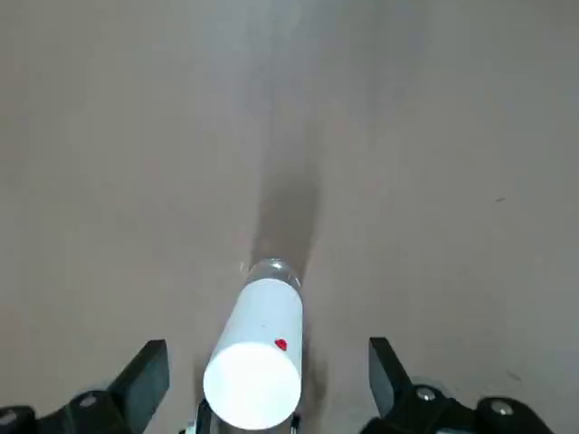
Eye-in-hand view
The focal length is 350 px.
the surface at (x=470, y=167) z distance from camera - 358mm
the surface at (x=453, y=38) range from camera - 336mm
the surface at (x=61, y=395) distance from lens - 416mm
